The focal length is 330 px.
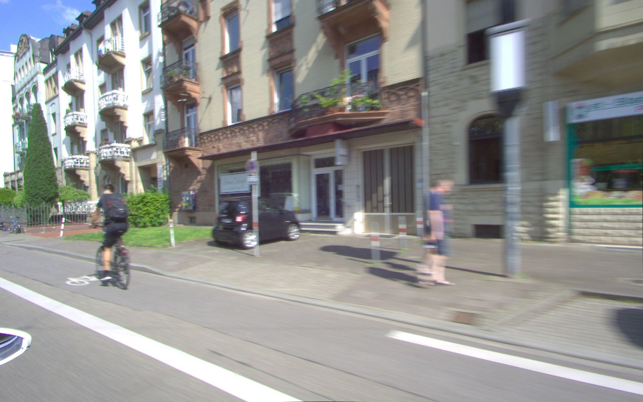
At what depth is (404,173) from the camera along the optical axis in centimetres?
1157

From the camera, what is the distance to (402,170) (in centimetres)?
1164

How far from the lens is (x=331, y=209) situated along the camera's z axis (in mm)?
13918

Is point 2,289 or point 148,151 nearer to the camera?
point 2,289

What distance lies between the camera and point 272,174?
19.8 metres

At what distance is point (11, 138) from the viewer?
49.0 m

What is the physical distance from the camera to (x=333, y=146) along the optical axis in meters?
13.0

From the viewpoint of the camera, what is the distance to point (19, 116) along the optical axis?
1552 inches

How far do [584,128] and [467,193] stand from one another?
20.4ft

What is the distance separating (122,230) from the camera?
6.26 metres

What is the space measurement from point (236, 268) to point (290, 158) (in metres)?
8.40

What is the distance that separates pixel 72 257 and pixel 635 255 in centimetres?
1470

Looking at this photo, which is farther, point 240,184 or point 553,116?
point 240,184

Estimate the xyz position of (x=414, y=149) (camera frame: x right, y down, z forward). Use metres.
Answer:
(3.18, -1.88, 11.28)

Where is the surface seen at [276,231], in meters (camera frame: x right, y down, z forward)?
(-1.50, 0.78, 10.85)

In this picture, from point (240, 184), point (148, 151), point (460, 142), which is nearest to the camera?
point (460, 142)

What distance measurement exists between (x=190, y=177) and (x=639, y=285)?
19.2 m

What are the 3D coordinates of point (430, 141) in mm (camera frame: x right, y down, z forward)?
(3538, -2066, 10722)

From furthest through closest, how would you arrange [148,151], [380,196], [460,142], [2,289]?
[148,151]
[380,196]
[460,142]
[2,289]

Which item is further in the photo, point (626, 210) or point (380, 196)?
point (380, 196)

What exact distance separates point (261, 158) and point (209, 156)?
3.04 metres

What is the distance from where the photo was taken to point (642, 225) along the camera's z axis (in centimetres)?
769

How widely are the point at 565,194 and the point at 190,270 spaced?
962 cm
